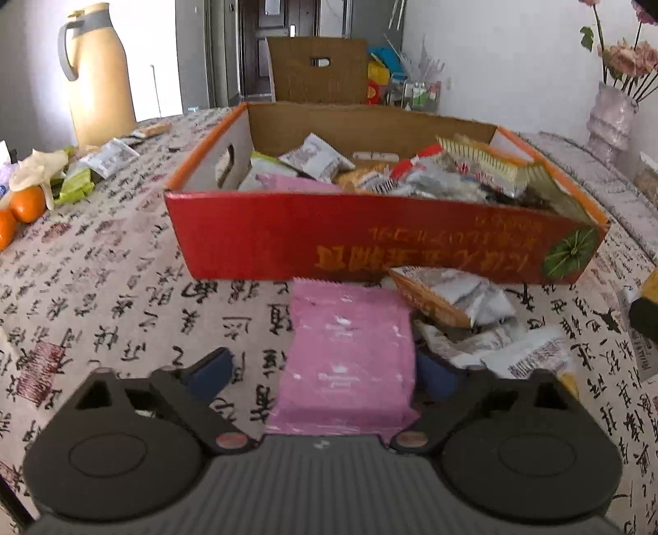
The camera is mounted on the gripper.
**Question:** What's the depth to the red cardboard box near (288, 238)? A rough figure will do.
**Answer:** about 172 mm

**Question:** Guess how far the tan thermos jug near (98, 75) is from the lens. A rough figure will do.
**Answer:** about 353 mm

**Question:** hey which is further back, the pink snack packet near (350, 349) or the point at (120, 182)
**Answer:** the point at (120, 182)

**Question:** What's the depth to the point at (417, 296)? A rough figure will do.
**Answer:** about 160 mm

